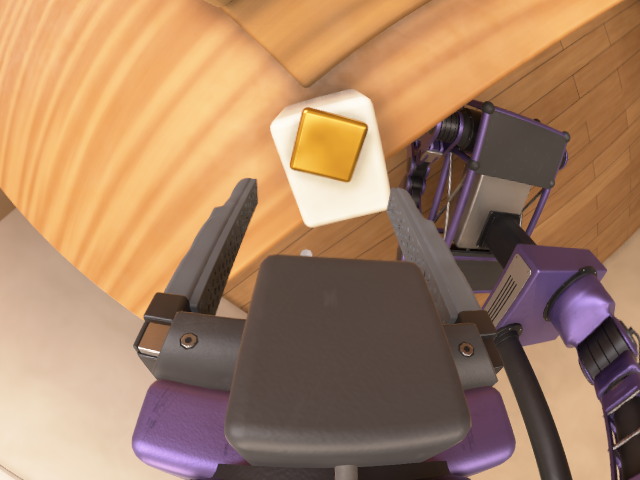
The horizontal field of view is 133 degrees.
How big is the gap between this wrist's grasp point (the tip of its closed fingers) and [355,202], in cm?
6.5

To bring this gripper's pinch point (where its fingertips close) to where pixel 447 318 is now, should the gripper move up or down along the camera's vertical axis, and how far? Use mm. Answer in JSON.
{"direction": "down", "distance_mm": 54}

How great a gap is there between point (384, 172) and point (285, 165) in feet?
0.257

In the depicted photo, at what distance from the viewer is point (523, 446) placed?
3.874ft

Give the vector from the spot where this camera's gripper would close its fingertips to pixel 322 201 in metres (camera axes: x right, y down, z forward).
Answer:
(0.000, -0.004, 0.059)

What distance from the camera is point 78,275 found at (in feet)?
2.883

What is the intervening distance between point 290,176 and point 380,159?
72 millimetres

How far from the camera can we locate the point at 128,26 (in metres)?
0.190

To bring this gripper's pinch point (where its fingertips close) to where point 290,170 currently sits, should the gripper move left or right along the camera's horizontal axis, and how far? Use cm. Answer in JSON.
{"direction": "left", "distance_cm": 2.5}

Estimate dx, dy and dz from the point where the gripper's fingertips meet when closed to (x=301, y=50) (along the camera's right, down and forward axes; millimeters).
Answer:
(-18, -137, 35)

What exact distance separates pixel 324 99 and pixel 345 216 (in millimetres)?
103

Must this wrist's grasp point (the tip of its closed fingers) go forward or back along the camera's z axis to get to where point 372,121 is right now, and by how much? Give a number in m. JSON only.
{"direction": "forward", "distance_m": 0.021}

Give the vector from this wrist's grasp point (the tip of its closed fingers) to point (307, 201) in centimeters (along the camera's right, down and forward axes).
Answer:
(-1.3, -0.4, 5.9)

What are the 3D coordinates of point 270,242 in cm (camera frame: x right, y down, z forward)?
(-6.5, 0.3, 36.0)

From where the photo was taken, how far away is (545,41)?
0.190 m

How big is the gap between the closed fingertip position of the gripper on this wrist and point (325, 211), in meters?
0.065

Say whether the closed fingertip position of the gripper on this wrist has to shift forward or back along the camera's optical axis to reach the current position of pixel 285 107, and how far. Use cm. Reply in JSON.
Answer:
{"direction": "forward", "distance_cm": 8.7}

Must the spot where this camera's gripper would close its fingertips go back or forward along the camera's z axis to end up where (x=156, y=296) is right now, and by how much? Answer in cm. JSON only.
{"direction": "back", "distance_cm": 9.1}

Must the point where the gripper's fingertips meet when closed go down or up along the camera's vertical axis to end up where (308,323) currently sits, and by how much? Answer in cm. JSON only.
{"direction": "down", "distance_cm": 4.0}

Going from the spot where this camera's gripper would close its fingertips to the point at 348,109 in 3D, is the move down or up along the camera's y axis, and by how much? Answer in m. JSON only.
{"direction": "up", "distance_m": 0.065}
